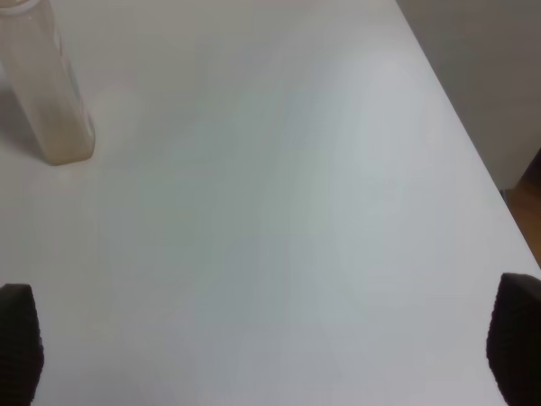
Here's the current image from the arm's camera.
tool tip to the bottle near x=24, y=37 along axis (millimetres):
286
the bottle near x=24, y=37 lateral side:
left
